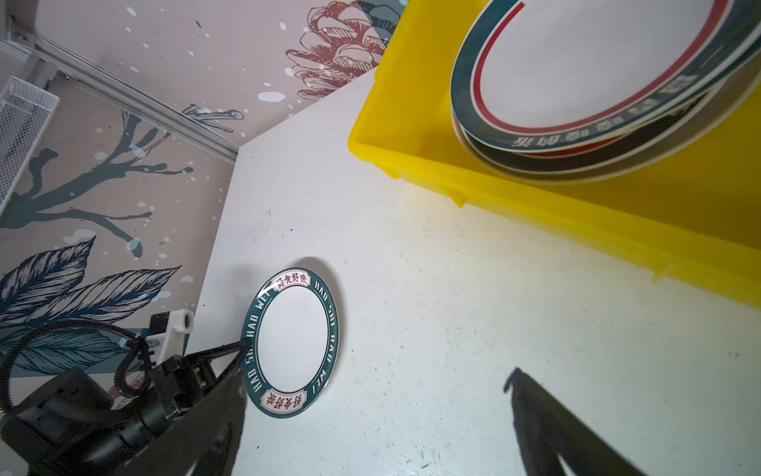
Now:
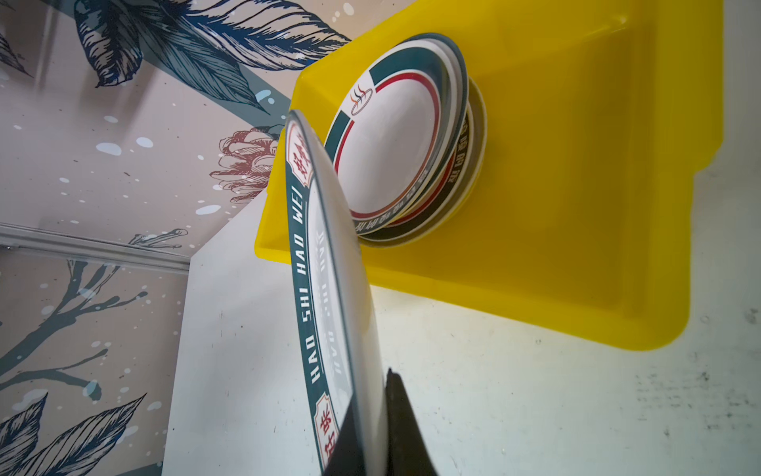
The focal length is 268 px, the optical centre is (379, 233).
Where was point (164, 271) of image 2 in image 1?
[211, 154]
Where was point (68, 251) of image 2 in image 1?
[124, 101]
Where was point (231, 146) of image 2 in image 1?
[320, 21]
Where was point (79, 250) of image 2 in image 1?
[134, 103]
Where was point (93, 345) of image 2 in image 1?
[138, 204]
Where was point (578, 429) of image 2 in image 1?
out of view
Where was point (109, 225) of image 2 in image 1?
[167, 85]
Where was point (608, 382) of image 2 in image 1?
out of view
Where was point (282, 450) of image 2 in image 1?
[322, 362]
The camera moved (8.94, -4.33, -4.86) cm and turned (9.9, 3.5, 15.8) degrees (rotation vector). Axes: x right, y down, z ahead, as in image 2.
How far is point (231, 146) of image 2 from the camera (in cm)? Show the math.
In image 1: (320, 21)
Lens distortion: small, but non-square pixels can throw off triangulation
Depth ≈ 50.5 cm
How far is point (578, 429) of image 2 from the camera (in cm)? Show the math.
In image 1: out of view, so can't triangulate
Depth ≈ 18.5 cm
